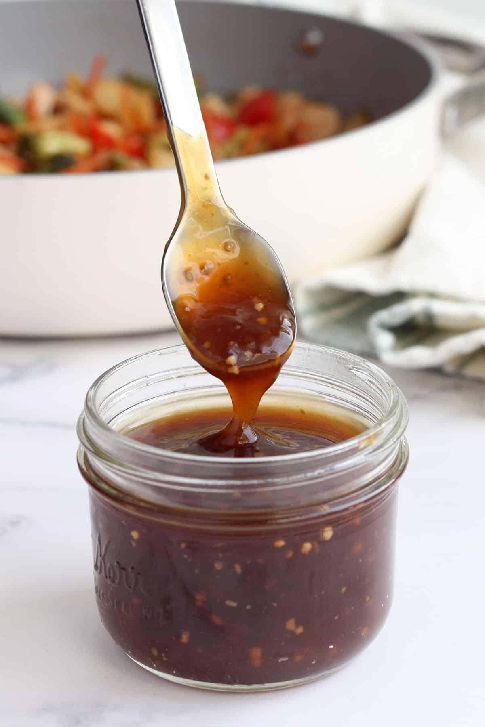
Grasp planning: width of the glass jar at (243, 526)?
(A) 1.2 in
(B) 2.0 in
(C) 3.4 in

(C)

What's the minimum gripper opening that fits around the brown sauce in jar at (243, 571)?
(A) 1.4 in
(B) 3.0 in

(B)

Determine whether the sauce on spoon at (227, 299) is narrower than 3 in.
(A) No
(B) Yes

(B)

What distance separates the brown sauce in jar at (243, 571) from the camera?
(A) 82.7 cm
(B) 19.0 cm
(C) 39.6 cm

(C)

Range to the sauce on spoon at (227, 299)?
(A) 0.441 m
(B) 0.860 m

(A)

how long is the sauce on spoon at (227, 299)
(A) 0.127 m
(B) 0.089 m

(B)

